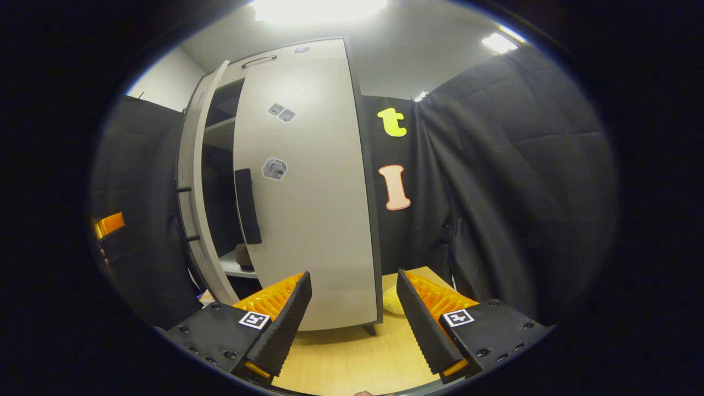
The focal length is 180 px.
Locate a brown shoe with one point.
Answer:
(243, 256)

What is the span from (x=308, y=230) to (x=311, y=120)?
9.15 inches

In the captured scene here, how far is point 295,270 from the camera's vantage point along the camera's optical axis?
1.010ft

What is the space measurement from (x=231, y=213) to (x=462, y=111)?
51.71 inches

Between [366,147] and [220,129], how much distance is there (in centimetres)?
43.4

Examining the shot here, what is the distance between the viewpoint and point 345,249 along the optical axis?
0.326 meters

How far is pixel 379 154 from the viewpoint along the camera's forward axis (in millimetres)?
1062

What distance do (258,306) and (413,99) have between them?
1671 mm

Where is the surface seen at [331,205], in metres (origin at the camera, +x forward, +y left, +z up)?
(0.313, 0.038, -0.008)

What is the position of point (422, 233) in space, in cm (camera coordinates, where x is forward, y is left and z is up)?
(109.0, -46.7, -23.9)

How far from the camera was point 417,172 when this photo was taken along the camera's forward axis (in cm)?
111.2

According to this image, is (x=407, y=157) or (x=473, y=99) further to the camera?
(x=407, y=157)

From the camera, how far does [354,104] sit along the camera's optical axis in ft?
1.002

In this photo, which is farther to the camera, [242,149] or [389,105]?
[389,105]

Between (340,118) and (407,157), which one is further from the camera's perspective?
(407,157)

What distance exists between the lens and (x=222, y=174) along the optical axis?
52.6 cm

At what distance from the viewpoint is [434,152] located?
1.078m

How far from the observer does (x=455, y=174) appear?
91.0 centimetres
